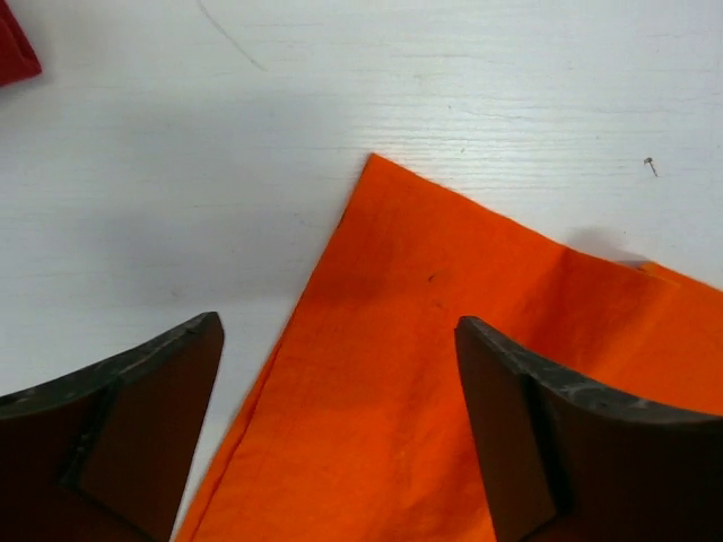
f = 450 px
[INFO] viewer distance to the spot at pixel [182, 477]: 12 centimeters
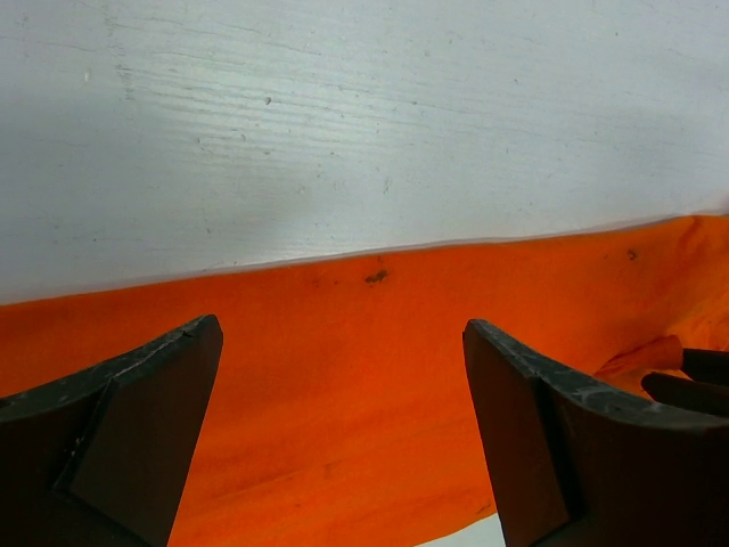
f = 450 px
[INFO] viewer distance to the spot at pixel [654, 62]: 28 centimeters
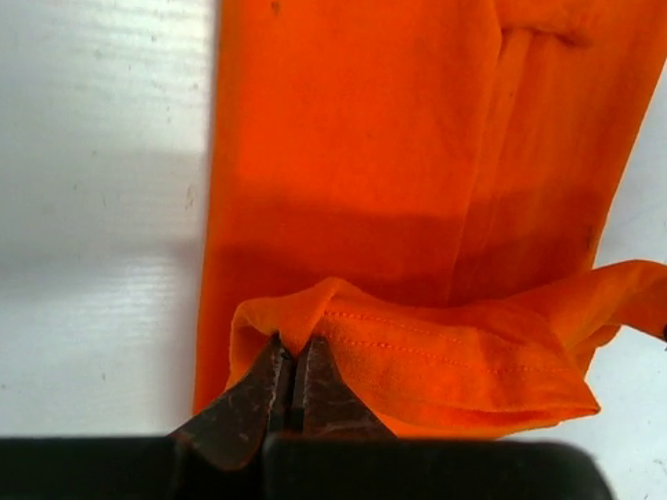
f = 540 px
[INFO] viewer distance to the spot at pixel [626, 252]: 31 centimeters
